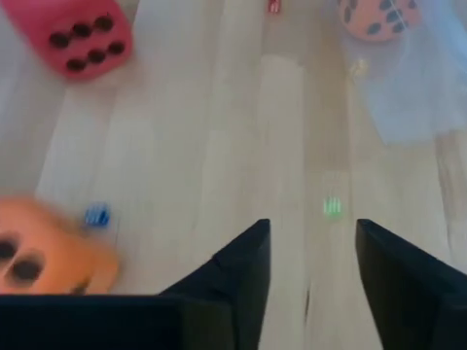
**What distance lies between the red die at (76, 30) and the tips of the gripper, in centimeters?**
The fingertips are 30.6 centimeters from the red die at (76, 30).

